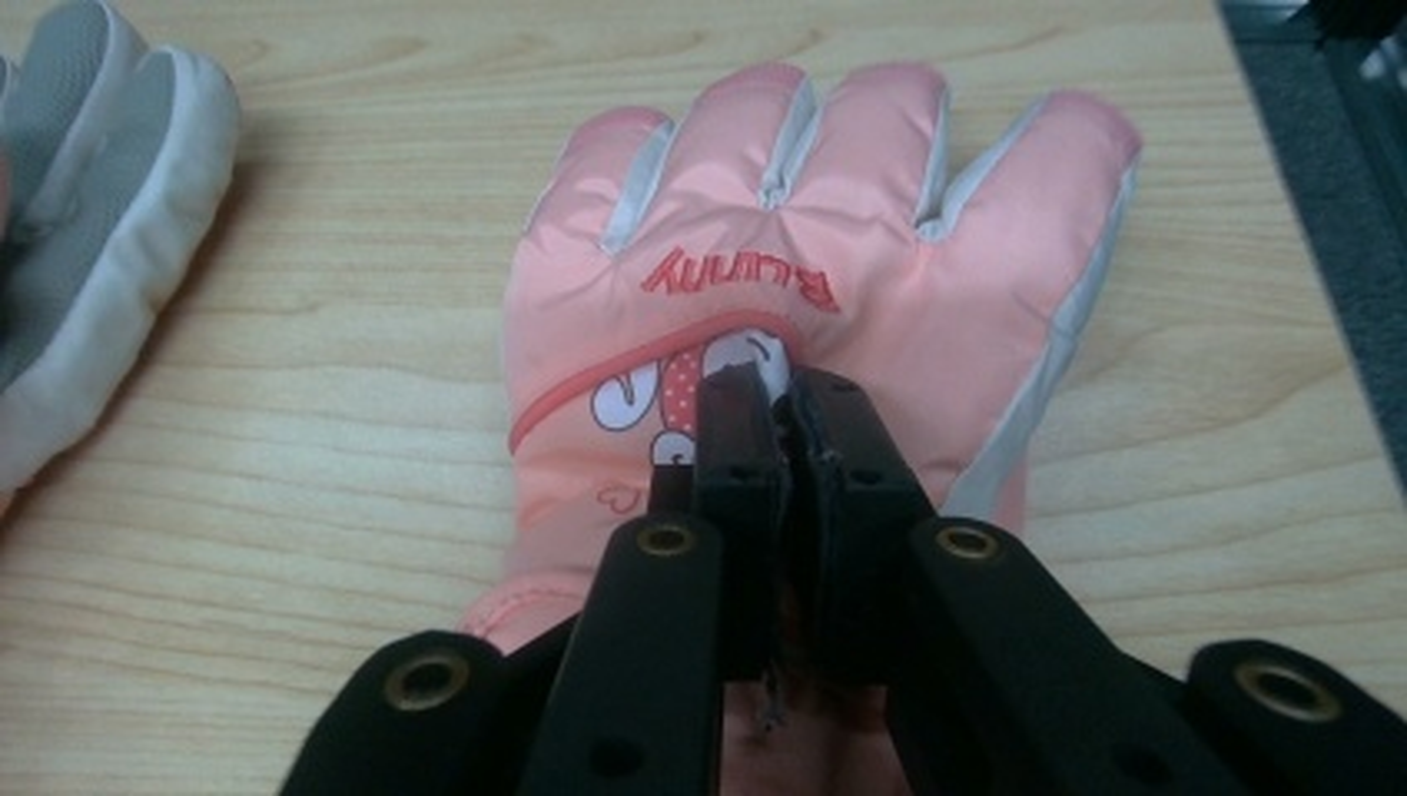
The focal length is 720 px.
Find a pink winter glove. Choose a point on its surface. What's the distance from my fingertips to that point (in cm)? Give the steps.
Where the fingertips would meet: pixel (759, 439), depth ≈ 11.2 cm
Pink winter glove: pixel (758, 233), depth ≈ 11.1 cm
Forward = object depth - fingertip depth = 11.1 - 11.2 = -0.1 cm
Right of the fingertips ≈ 0.0 cm
Down from the fingertips ≈ -3.2 cm
Distance = sqrt(forward^2 + right^2 + down^2) = sqrt((-0.1)^2 + 0.0^2 + (-3.2)^2) = 3.2 cm
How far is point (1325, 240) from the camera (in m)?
0.868
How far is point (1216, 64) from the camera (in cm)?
18.6
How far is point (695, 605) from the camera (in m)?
0.061
